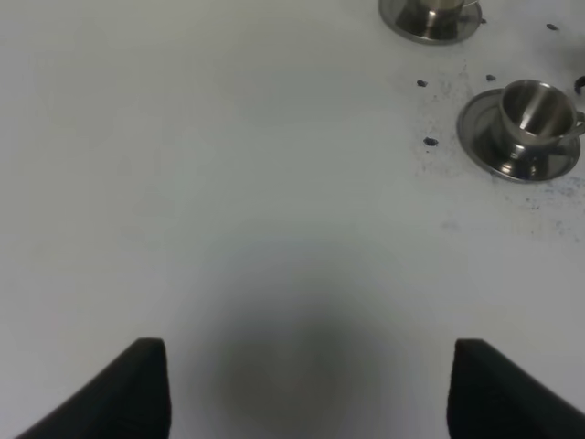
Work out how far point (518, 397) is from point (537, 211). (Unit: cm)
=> 34.6 cm
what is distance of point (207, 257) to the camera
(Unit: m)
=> 0.374 m
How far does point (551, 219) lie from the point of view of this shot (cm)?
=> 40.6 cm
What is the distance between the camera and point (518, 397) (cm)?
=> 9.4 cm
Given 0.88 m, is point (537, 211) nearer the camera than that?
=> yes
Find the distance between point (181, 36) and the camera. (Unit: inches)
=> 19.2 in
